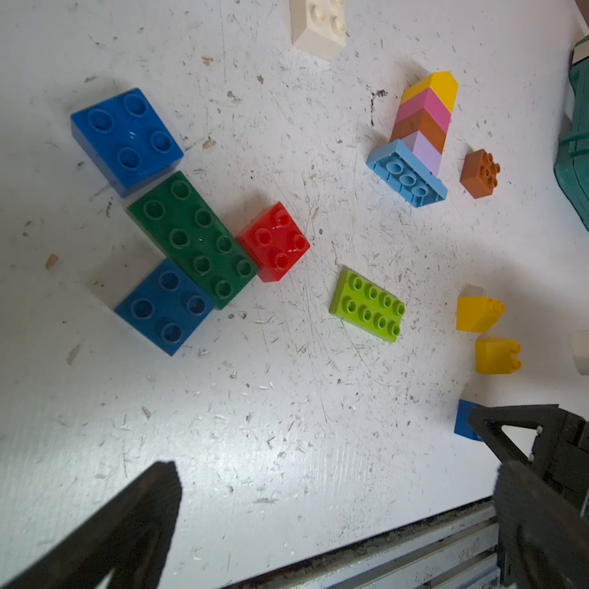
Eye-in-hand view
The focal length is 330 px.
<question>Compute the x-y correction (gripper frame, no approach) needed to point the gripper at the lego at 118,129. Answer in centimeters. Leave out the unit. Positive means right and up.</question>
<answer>(-9.5, 8.4)</answer>
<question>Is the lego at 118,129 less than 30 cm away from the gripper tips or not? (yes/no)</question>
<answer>Yes</answer>
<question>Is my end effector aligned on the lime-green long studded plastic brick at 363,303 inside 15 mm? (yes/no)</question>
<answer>No</answer>
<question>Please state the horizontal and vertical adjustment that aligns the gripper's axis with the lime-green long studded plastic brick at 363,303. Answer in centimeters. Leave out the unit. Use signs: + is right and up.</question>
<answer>(1.9, -2.5)</answer>
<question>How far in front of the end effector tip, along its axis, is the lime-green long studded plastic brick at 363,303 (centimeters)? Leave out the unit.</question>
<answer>14.7</answer>
